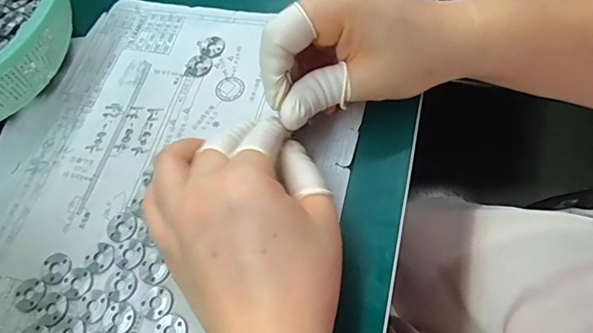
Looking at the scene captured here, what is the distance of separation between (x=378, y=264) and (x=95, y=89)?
0.22m

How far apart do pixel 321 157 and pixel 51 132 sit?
0.584 ft

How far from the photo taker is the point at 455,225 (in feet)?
1.44

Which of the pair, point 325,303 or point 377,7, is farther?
point 377,7

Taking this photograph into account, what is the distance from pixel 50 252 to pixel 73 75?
0.421 feet

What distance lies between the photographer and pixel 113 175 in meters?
0.28

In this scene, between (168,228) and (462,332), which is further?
(462,332)

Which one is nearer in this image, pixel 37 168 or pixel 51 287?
pixel 51 287

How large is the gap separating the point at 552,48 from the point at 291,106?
14.4cm

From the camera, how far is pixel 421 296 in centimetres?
44.6

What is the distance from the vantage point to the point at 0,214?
274 mm

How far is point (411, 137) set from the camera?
0.859 feet

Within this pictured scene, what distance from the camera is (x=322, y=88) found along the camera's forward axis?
24.0 cm

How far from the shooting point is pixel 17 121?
30.4 centimetres

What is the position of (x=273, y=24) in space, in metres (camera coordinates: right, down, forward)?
(-0.011, -0.070, 0.222)

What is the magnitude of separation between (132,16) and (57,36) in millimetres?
54

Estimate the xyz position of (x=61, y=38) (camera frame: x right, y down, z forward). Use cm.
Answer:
(-16.7, -9.1, 32.1)

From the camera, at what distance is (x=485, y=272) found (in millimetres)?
414

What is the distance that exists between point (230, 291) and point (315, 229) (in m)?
0.04

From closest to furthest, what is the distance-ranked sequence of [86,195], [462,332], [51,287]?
[51,287], [86,195], [462,332]

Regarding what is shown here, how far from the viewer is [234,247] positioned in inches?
7.23

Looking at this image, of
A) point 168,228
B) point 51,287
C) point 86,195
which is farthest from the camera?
point 86,195

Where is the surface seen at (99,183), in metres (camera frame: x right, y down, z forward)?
(-0.120, 0.011, 0.276)
